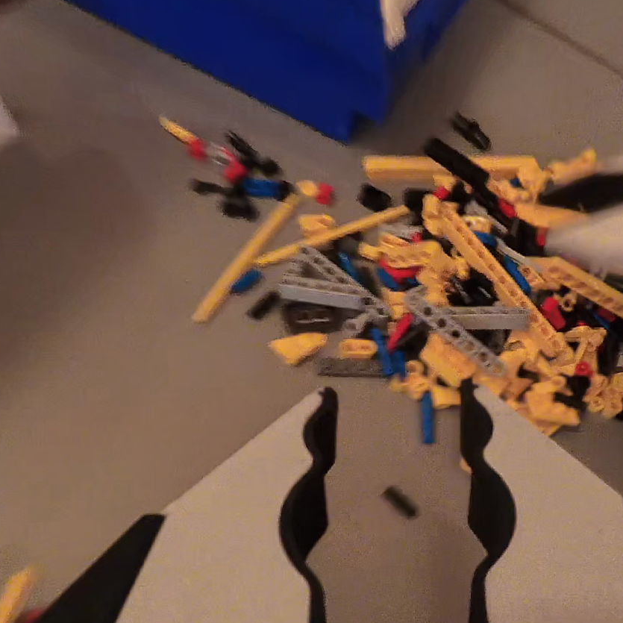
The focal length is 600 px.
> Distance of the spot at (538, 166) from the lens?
about 36.7 cm
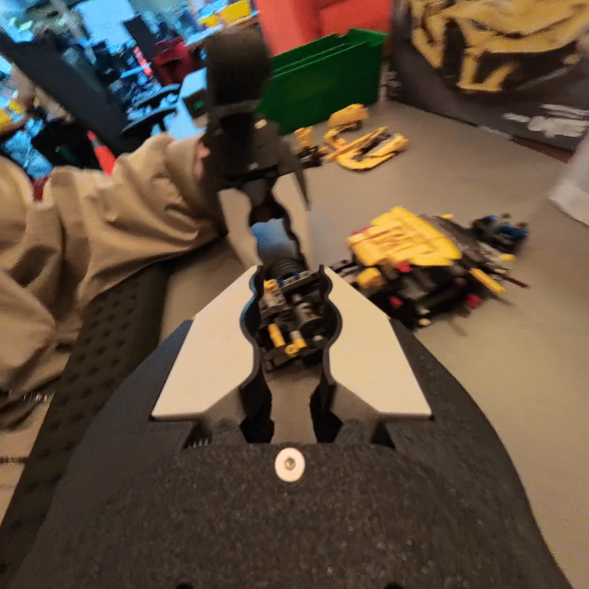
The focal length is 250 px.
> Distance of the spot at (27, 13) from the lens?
about 388.2 cm
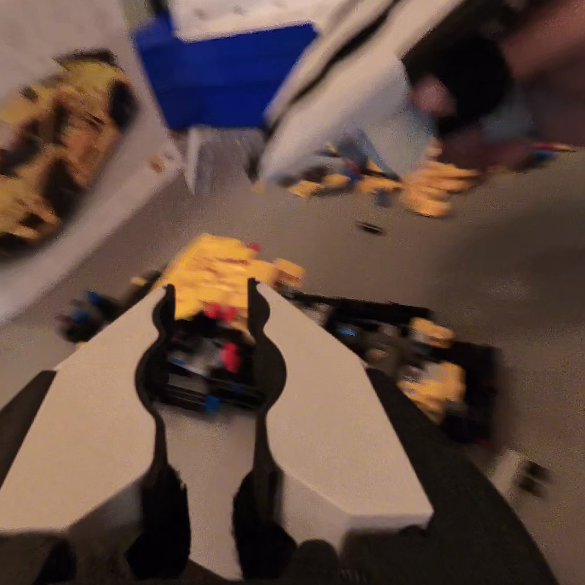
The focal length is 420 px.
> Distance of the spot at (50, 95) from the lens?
about 32.6 cm
